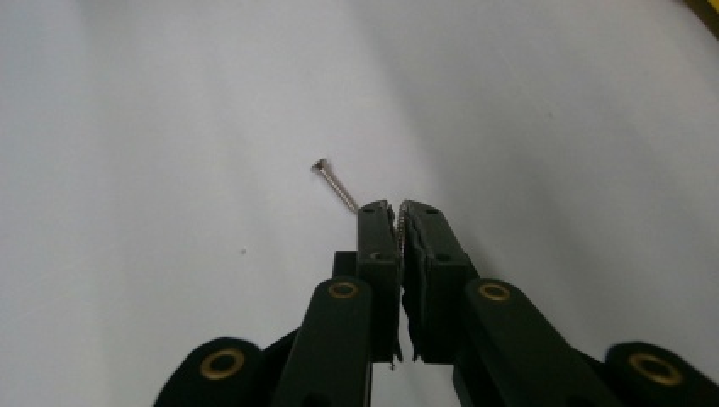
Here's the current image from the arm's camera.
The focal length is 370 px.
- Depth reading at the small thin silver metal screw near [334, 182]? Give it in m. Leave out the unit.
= 0.137
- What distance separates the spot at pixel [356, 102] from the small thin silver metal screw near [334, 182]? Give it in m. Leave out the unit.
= 0.035
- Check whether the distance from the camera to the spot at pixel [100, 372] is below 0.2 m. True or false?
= True
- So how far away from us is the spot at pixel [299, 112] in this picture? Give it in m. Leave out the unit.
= 0.148
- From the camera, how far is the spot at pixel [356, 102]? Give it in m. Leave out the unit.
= 0.147
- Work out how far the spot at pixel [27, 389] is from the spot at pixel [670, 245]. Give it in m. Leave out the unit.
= 0.218
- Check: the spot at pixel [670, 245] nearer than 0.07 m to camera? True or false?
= False
